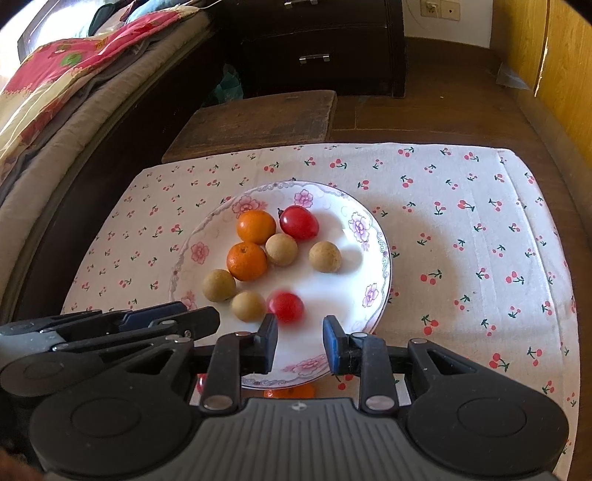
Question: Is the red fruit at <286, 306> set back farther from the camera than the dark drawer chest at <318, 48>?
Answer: no

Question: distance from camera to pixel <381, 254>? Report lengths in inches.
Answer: About 7.7 in from the camera.

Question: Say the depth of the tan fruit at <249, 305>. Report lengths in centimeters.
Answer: Approximately 20.3 cm.

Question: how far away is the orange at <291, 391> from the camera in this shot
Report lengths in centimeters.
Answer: Its depth is about 16.9 cm.

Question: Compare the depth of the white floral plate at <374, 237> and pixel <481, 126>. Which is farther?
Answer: Pixel <481, 126>, I'd say.

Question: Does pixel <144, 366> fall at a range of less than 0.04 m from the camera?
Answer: no

